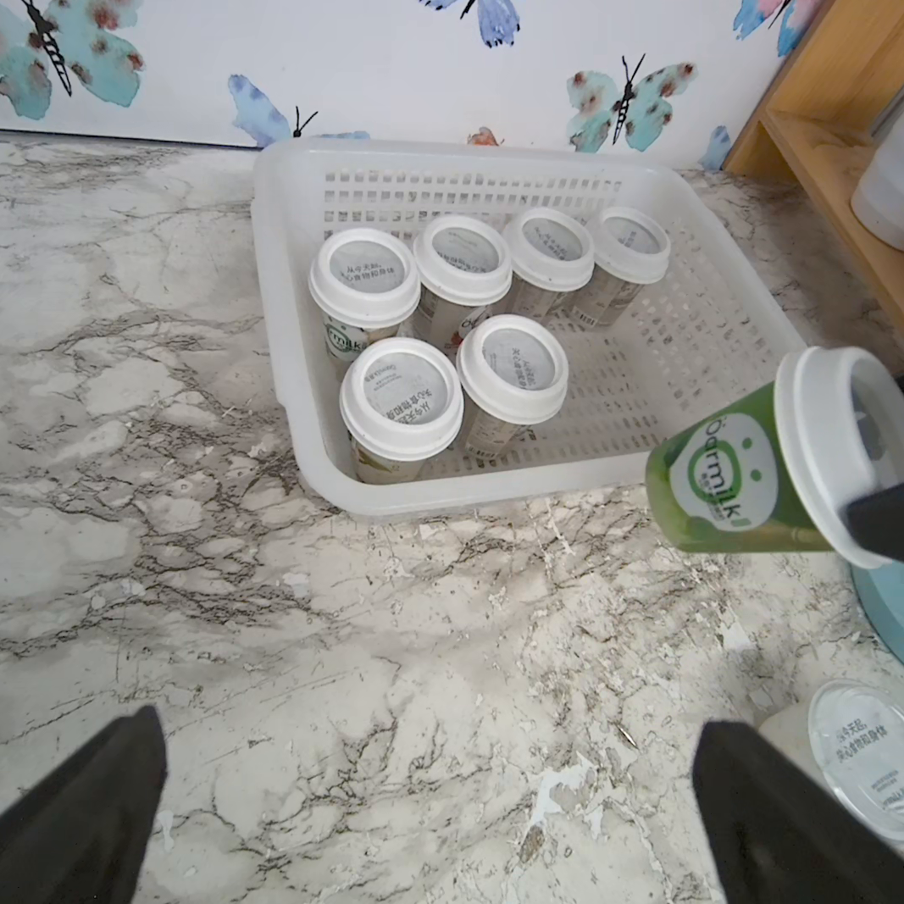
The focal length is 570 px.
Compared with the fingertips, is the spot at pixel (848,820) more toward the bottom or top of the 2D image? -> The spot at pixel (848,820) is closer to the bottom edge than the fingertips.
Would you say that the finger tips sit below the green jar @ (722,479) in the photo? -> Yes.
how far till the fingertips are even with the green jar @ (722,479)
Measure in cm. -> Estimated 10.5 centimeters.
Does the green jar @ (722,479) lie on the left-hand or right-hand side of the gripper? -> Right for the green jar @ (722,479).
